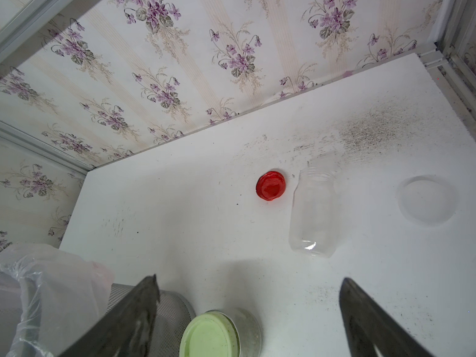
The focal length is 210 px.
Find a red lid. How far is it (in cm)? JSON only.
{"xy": [271, 182], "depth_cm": 44.8}
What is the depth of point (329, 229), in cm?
36.2
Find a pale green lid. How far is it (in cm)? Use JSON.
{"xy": [210, 337], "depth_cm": 27.5}
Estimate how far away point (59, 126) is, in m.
0.673
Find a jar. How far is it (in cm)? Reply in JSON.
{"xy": [312, 238], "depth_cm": 36.4}
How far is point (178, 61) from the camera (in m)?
0.504
